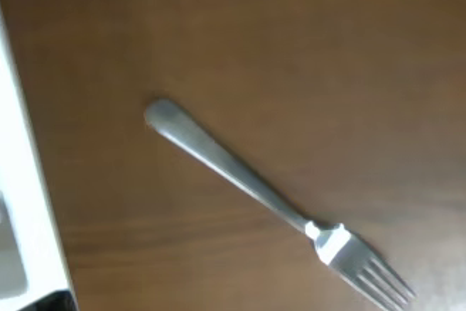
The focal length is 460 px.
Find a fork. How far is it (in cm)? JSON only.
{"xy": [344, 253], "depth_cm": 28.7}
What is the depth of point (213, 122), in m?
0.268
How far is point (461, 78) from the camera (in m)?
0.278
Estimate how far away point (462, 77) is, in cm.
27.8
